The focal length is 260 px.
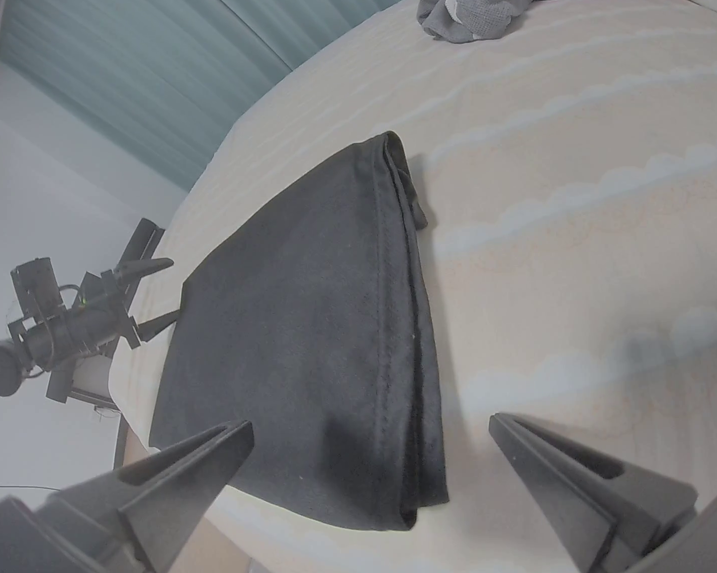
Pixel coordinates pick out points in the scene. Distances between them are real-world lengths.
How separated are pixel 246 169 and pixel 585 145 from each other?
51.0 cm

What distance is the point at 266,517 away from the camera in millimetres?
118

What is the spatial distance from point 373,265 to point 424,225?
0.037 metres

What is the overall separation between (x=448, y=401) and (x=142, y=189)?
2767 mm

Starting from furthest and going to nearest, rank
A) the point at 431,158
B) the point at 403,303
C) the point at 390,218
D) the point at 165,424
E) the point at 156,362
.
1. the point at 156,362
2. the point at 165,424
3. the point at 431,158
4. the point at 390,218
5. the point at 403,303

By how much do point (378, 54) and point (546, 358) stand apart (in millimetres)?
512

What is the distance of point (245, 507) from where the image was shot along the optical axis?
0.129m

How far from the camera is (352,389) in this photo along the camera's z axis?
113 mm

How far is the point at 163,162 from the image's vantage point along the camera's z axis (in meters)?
1.844

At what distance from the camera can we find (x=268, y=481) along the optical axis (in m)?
0.115

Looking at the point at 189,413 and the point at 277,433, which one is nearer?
the point at 277,433

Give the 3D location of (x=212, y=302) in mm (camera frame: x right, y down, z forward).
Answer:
(-137, 15, 225)

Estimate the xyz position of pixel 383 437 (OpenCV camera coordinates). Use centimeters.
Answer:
(1.0, 6.0, 9.5)

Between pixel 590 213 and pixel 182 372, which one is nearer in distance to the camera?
pixel 590 213

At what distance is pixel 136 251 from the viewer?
1802mm

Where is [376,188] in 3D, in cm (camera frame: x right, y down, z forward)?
(1.0, -5.7, 14.6)

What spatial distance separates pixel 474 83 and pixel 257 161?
38.1 centimetres

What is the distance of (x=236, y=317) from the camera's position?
7.50 inches

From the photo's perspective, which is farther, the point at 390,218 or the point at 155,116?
the point at 155,116

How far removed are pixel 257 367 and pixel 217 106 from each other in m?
2.023

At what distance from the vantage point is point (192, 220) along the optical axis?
1.897 feet

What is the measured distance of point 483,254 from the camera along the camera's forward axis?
4.59 inches

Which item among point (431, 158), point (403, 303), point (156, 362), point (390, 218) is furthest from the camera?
point (156, 362)
